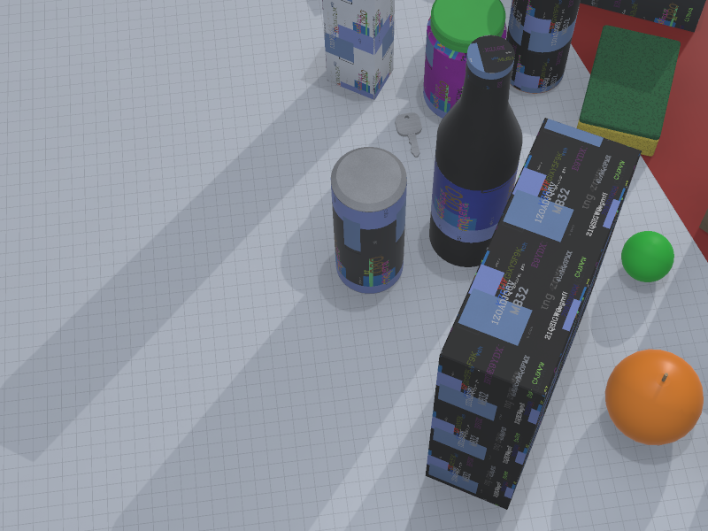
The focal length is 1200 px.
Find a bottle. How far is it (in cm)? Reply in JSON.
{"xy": [475, 157], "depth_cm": 81.6}
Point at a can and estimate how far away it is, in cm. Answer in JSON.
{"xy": [369, 219], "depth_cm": 83.0}
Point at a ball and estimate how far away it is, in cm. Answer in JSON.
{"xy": [647, 256], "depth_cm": 90.7}
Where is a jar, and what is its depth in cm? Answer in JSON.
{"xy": [453, 44], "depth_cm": 92.2}
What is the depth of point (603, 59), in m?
1.00
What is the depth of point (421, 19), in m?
1.06
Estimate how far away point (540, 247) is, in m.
0.71
